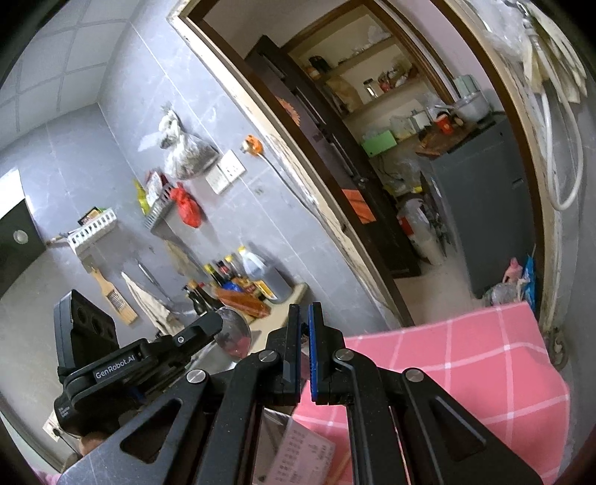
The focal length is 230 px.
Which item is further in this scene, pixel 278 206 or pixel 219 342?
pixel 278 206

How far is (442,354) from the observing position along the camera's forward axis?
0.957ft

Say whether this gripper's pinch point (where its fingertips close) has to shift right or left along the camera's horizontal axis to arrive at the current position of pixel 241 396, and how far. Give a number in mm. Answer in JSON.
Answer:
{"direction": "left", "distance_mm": 18}

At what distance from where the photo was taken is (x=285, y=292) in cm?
84.1

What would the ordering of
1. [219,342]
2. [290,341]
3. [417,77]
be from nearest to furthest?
[290,341], [219,342], [417,77]

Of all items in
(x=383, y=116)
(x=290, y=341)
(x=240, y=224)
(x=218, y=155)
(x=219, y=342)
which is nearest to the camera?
(x=290, y=341)

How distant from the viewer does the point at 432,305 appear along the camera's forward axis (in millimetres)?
1236

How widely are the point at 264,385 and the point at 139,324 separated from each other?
1028mm

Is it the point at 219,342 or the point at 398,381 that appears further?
the point at 219,342

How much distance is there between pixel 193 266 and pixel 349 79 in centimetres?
178.1

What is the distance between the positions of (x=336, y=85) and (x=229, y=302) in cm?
171.7

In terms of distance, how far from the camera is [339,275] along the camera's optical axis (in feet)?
2.610

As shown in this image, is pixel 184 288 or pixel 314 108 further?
pixel 314 108

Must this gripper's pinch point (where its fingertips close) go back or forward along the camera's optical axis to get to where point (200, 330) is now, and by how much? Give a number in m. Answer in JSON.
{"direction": "forward", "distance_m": 0.030}

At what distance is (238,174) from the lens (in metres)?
0.710

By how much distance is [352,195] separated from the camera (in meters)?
1.449

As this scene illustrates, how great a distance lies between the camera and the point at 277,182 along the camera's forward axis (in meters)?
0.684

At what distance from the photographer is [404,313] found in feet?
2.979

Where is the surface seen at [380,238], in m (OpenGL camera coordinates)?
(0.557, 0.092, -1.520)

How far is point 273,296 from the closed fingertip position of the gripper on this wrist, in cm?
71.8

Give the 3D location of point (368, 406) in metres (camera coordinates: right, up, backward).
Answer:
(0.019, -0.042, -0.049)

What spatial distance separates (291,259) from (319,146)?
0.880 m

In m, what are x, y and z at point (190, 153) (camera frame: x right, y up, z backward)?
(-0.351, 0.316, -0.634)

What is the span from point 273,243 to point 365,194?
2.733 feet

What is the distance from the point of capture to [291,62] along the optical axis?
1.159m

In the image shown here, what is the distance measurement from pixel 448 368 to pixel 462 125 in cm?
99.6

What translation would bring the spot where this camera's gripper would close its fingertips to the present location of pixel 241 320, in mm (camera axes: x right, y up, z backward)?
(-51, -23, -58)
